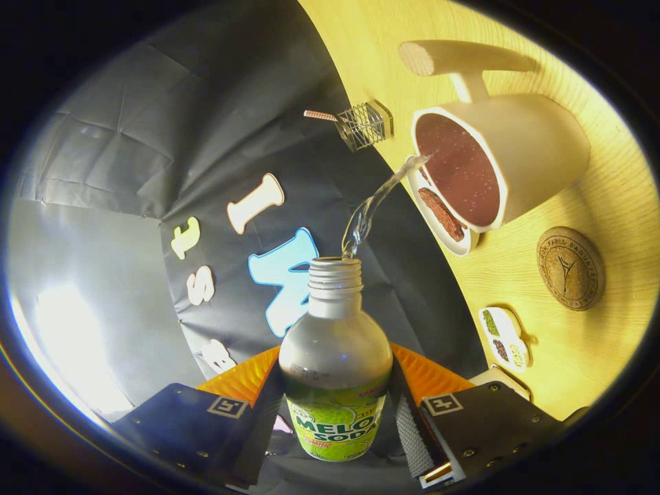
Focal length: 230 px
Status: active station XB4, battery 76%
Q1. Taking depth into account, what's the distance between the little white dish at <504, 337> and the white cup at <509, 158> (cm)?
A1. About 32.0 cm.

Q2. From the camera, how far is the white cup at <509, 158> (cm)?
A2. Roughly 5.5 cm from the viewpoint.

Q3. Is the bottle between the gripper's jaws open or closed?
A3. Open, with no cap on

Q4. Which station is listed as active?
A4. The active station is XB4.

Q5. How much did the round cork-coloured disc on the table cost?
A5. The photo doesn't show what the disc cost, so I can't tell.

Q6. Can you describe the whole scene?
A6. A gripper with orange fingers holds a bottle while clear liquid streams from it towards a pale mug. The mug is on a light wooden surface along with small white dishes, a wire basket and a round cork-coloured disc. Beside the wood is a dark sheet with several letter shapes on it.

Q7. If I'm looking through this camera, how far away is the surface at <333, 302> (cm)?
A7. Its depth is about 10.5 cm.

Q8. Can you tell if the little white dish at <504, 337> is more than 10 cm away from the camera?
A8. yes

